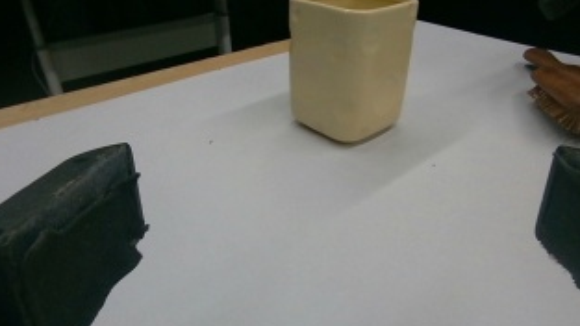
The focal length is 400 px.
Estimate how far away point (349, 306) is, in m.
0.208
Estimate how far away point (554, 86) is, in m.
0.362
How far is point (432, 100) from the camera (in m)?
0.427
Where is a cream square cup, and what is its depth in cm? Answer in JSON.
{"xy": [351, 21], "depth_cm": 28.1}
